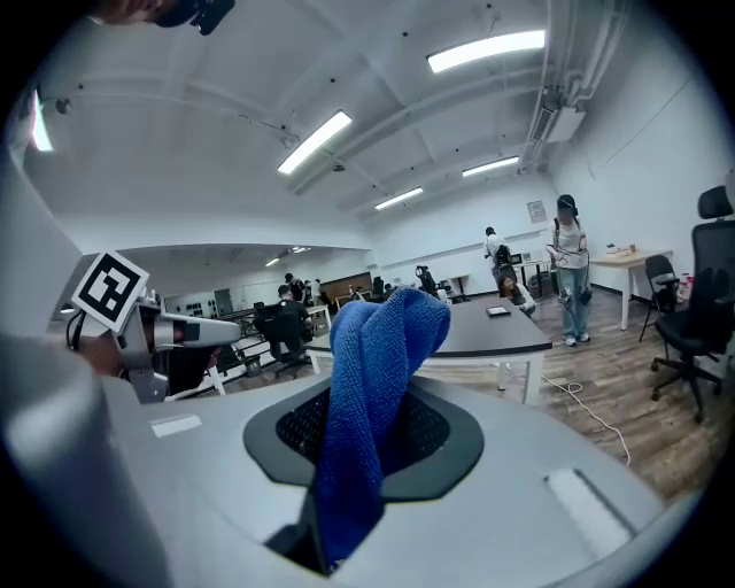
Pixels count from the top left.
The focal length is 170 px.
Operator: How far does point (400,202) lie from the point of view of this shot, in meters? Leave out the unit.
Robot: 4.681
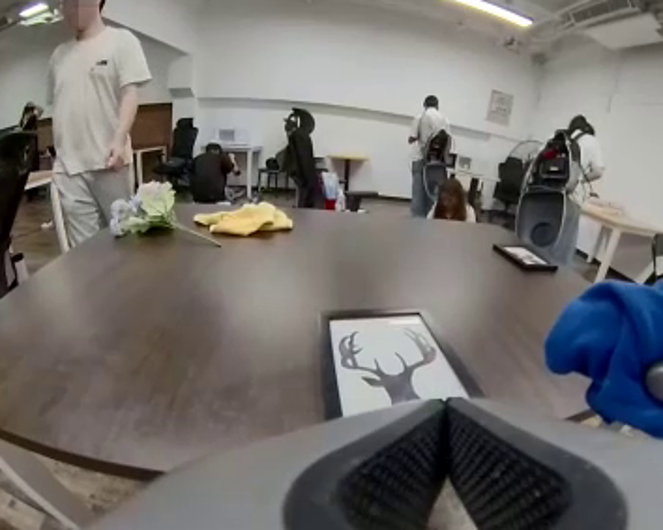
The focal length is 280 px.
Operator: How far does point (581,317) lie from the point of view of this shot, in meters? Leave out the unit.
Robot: 0.126
